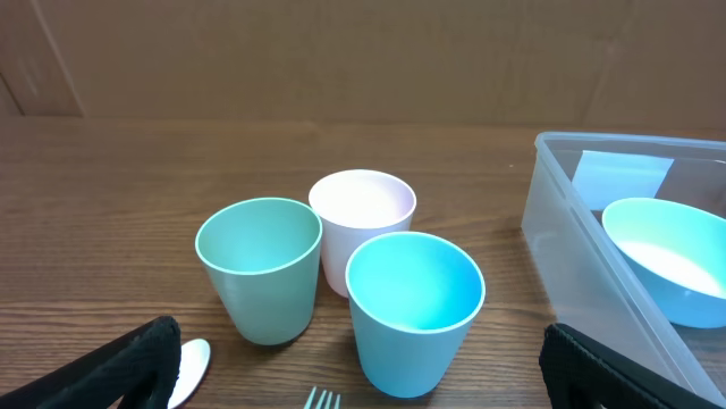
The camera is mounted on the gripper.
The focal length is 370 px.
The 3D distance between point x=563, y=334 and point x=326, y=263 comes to 21 cm.
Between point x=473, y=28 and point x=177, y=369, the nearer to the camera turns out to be point x=177, y=369.
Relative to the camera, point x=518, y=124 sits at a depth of 60 cm.
